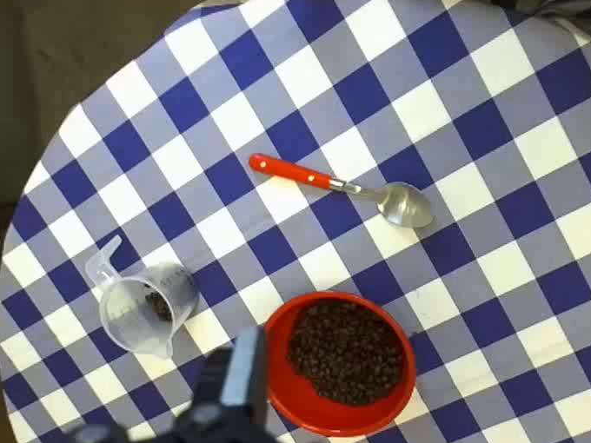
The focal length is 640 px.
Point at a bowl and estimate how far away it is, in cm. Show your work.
Location: (328, 418)
Opposite edges: (336, 292), (344, 436)
Apparent size = √((344 - 336)² + (436 - 292)²) = 144 px
Physical size ≈ 15.2 cm
Depth = focal length · physical size / apparent size = 640 · 15.2 / 144 = 67.6 cm
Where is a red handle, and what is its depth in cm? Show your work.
Location: (270, 166)
Opposite edges: (250, 159), (329, 183)
Apparent size = √((329 - 250)² + (183 - 159)²) = 83 px
Physical size ≈ 8.5 cm
Depth = focal length · physical size / apparent size = 640 · 8.5 / 83 = 65.5 cm
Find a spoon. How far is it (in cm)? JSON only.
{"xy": [401, 201], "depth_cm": 60.8}
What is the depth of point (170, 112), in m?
0.662
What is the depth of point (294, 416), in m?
0.674
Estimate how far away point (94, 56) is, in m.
1.386
